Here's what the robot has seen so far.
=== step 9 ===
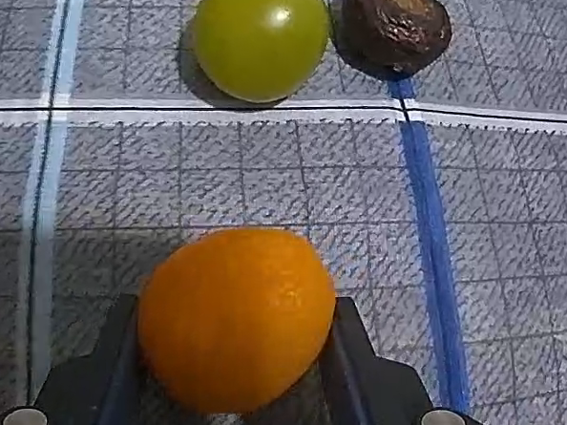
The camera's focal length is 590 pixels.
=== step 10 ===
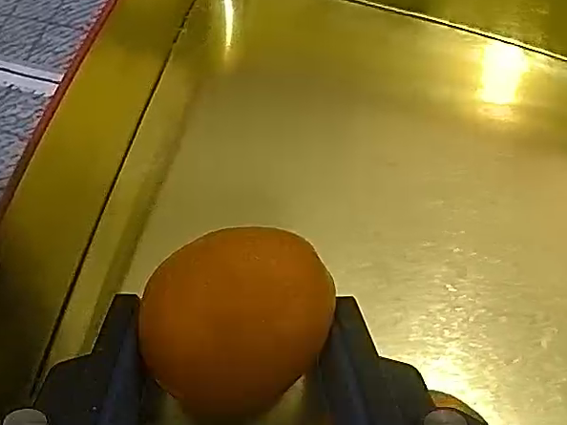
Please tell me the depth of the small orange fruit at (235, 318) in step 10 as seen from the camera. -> The camera is 9.7 cm from the small orange fruit at (235, 318) in step 10.
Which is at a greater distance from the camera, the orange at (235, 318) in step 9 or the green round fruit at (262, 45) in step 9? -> The green round fruit is more distant.
